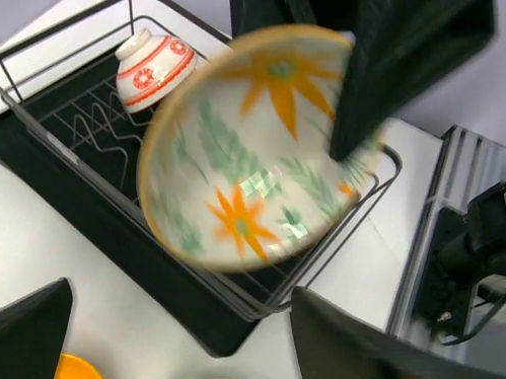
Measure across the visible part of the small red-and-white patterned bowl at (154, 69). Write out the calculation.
Physical size ≈ 9.5 cm
Edges: (118, 96), (176, 38)
Size in the image = sqrt((176 - 118)^2 + (96 - 38)^2) = 82 px
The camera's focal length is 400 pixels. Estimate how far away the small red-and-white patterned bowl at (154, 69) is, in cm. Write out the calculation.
Depth = focal length * physical size / size in the image = 400 * 9.5 / 82 = 46.3 cm
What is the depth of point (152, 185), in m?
0.18
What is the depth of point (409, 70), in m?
0.15
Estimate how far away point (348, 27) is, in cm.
20.5
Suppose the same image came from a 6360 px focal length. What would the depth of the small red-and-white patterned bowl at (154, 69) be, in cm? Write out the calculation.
Depth = focal length * physical size / size in the image = 6360 * 9.5 / 82 = 736.8 cm
